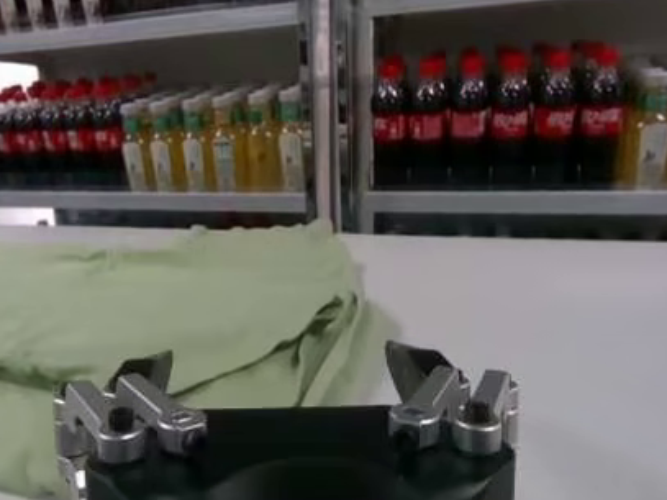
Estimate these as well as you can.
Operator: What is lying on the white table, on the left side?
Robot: A pale green cloth garment
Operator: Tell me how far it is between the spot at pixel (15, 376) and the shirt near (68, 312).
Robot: 9.9 centimetres
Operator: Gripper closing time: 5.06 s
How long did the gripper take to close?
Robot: The gripper took 5.06 s to close.
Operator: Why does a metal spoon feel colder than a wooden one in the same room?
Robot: Metal conducts heat away from your hand faster than wood does.
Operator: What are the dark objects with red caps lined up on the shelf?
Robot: Bottles
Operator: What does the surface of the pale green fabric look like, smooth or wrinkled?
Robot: Wrinkled with folds
